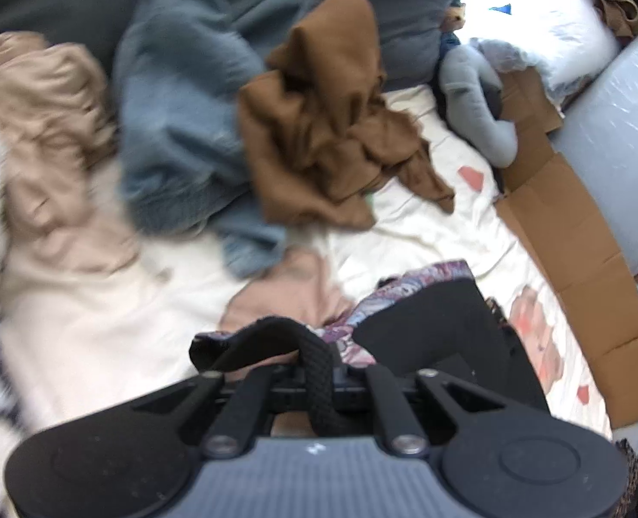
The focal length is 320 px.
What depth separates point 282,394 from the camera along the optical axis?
0.09 metres

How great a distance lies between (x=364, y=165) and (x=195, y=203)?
222 millimetres

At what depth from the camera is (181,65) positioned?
24.6 centimetres

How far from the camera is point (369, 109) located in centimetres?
45.5

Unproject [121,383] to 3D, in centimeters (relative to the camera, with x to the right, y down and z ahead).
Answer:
(-15.8, 9.8, 19.9)

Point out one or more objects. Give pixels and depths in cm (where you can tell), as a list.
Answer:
- grey neck pillow (480,91): 51.7 cm
- white pillow (547,37)

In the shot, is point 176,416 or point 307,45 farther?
point 307,45

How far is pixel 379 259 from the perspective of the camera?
0.40m

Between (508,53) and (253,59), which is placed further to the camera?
(508,53)

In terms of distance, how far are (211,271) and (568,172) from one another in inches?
32.47

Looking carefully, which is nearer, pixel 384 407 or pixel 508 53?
pixel 384 407

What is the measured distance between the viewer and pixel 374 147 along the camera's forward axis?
41.7 centimetres

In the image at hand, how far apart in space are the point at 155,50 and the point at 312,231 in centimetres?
27.3

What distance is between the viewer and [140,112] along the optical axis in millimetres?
223

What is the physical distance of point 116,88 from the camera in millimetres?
249

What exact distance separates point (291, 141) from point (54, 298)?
0.882 feet

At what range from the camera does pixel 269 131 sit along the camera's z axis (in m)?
0.27

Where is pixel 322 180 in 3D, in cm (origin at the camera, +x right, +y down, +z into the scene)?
(0.4, -8.8, 34.3)
